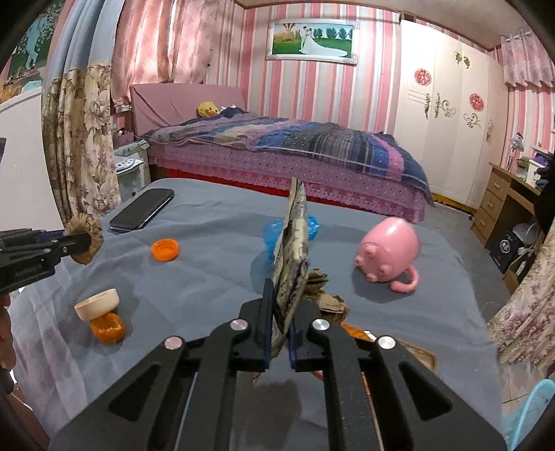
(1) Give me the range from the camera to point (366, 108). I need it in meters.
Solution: 2.42
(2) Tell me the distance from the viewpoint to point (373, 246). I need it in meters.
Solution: 0.25
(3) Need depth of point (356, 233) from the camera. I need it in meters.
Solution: 0.34
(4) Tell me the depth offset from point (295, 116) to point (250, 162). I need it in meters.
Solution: -1.60
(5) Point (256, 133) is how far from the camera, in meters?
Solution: 1.26
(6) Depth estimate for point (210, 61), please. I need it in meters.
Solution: 1.99
